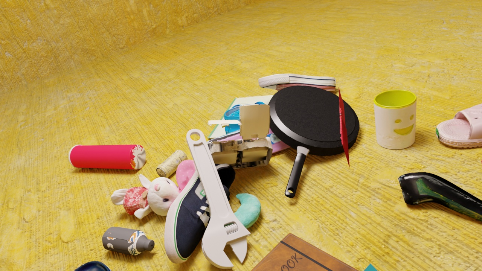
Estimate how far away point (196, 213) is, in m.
0.62
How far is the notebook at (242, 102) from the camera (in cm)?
104.6
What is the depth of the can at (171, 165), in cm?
88.0
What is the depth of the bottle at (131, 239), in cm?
66.4
